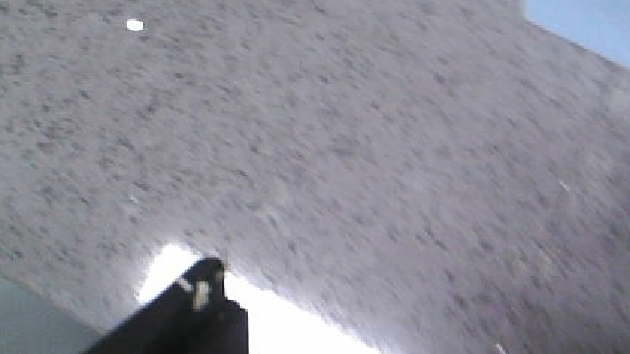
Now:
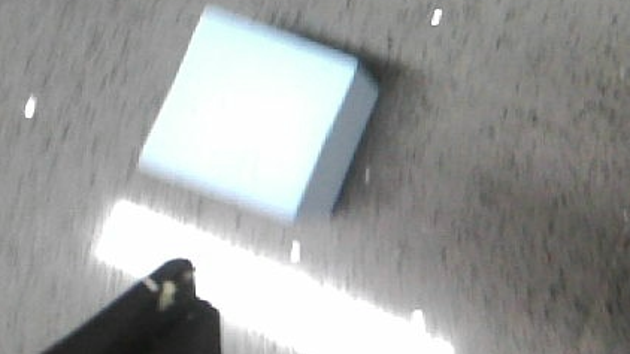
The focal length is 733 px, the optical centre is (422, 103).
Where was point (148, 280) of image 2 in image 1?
on the gripper
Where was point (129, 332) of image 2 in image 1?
on the gripper
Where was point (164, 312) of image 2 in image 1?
on the gripper
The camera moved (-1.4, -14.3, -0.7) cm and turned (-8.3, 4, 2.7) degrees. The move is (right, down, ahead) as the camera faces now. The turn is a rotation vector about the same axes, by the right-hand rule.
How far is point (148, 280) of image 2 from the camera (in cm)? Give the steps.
Match in image 1: it moves with the camera, so can't triangulate
Depth ≈ 10.4 cm
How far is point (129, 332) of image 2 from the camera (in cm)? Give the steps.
Match in image 1: it moves with the camera, so can't triangulate
Depth ≈ 8.9 cm
